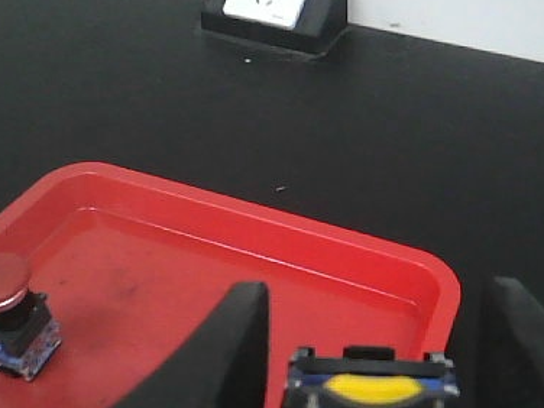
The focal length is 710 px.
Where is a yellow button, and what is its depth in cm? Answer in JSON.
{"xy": [360, 388], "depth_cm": 12.3}
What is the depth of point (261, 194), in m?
0.597
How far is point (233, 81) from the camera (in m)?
0.737
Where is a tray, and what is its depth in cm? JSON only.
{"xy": [135, 253], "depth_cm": 53.5}
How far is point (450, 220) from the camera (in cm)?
58.3
